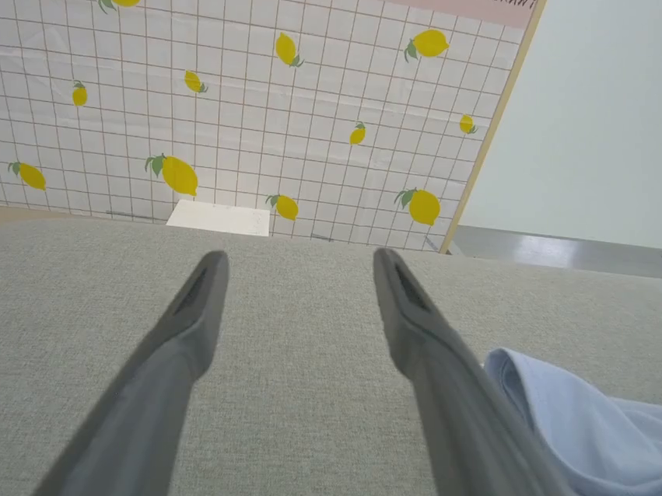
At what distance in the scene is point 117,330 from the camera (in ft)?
0.819

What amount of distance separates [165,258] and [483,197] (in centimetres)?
102.8

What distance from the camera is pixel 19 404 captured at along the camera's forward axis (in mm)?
191

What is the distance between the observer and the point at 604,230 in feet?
4.245

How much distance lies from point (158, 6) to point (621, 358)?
0.840 meters

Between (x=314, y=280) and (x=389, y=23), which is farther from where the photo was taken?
(x=389, y=23)

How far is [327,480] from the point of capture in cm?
19.8

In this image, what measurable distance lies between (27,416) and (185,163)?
719mm

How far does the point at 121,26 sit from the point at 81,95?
0.552 feet

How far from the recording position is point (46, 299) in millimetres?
262

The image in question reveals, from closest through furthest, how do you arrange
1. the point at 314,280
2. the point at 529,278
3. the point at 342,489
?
the point at 342,489 < the point at 314,280 < the point at 529,278

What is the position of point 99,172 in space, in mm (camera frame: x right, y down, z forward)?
(-532, -174, 811)

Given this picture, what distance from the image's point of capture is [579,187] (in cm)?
118.8

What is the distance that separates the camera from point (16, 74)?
0.674m

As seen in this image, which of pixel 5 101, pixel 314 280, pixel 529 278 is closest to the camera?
pixel 314 280

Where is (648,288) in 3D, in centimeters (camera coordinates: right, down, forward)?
(37.3, 4.7, 48.2)

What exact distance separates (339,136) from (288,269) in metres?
0.557

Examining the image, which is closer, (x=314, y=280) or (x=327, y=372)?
(x=327, y=372)

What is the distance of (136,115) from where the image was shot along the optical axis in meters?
0.753

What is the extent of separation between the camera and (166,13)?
661mm

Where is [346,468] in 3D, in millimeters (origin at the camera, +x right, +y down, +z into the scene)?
(8, 117, 206)

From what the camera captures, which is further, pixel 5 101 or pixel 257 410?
pixel 5 101

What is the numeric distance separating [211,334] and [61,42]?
0.864 metres
